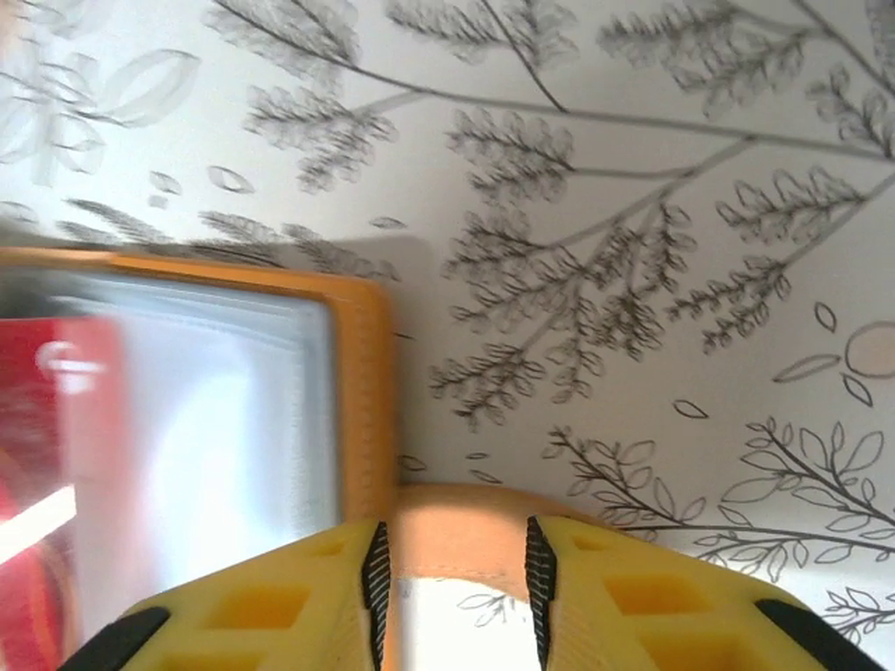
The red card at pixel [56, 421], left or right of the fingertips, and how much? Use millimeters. left: 77 mm
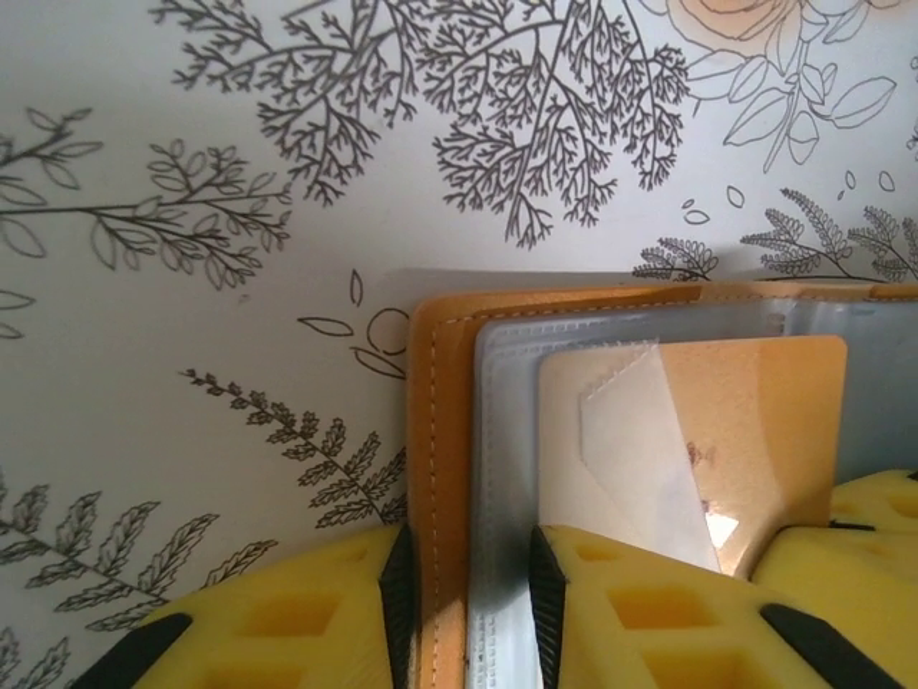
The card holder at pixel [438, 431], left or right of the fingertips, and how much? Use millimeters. left: 6 mm
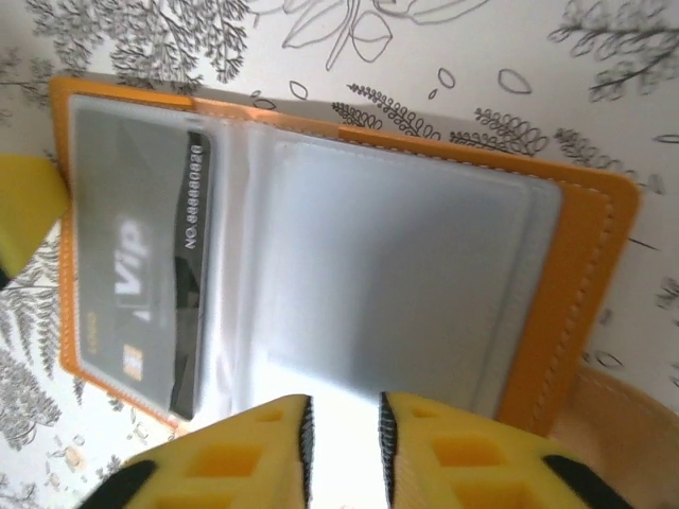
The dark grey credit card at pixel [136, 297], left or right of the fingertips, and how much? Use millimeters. left: 63 mm
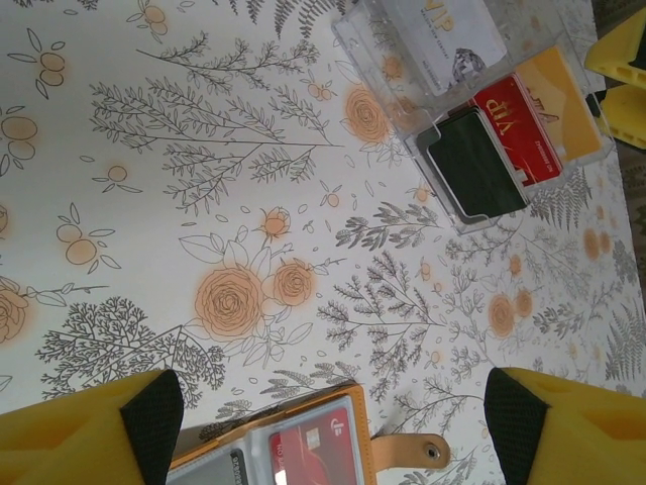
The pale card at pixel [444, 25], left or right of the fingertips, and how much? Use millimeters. right: 80 mm
